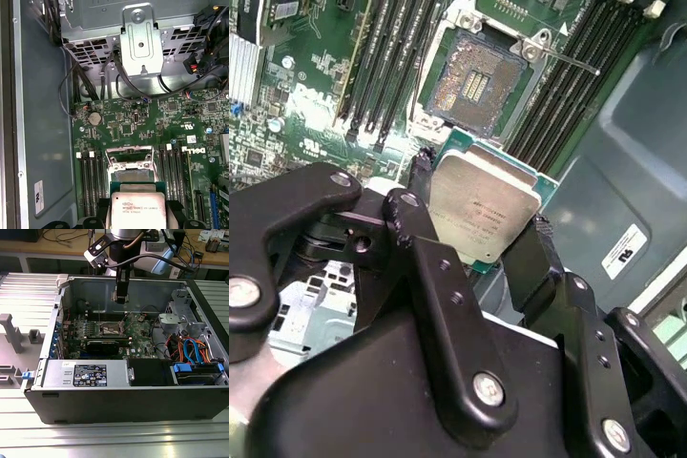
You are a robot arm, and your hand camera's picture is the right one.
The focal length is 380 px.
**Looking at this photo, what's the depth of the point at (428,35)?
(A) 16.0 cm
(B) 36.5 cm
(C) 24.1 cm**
C

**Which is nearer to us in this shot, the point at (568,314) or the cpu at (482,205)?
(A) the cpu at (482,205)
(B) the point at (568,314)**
B

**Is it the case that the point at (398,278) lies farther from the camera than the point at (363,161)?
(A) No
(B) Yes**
A

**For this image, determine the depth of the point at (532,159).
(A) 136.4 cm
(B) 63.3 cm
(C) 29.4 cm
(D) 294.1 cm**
C

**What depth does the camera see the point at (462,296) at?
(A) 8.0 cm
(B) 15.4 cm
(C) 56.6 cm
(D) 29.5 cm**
A

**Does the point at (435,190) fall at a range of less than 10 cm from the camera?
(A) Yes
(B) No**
B

